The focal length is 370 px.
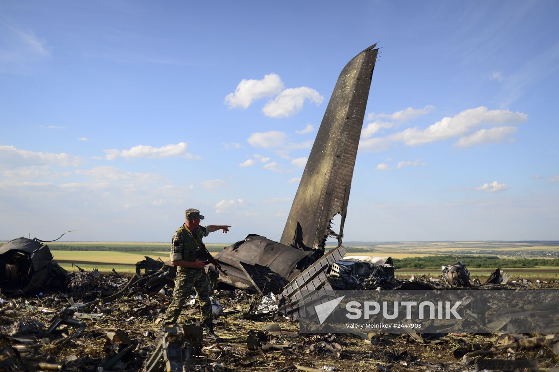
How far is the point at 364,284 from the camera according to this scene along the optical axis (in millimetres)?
11297

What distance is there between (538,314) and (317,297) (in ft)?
14.5

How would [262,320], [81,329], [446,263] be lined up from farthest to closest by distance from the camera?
[446,263]
[262,320]
[81,329]

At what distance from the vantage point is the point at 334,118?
12.8 m

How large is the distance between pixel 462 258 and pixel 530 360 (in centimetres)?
4259

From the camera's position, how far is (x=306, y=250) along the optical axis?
11.7 metres

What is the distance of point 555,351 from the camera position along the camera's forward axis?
193 inches

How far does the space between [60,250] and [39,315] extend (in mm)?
74577

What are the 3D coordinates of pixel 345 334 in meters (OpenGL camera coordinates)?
(1.28, -2.86, -7.03)

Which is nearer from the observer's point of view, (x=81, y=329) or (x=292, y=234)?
(x=81, y=329)

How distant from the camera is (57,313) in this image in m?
8.40

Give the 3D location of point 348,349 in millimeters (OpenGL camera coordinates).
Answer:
(1158, -2725, -6102)

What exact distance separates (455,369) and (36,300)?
34.4ft

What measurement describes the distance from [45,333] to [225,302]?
456cm

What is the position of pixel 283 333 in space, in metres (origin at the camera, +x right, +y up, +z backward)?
(0.08, -2.79, -6.93)

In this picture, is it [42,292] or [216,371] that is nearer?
[216,371]

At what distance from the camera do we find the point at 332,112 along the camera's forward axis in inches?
515

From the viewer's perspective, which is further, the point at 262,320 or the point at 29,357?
the point at 262,320

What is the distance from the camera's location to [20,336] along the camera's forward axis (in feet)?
19.3

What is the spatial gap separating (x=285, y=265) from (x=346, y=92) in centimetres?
629

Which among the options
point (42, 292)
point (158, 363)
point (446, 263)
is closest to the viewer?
point (158, 363)

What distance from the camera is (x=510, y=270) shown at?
22.3m

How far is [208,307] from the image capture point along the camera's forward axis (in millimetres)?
7016
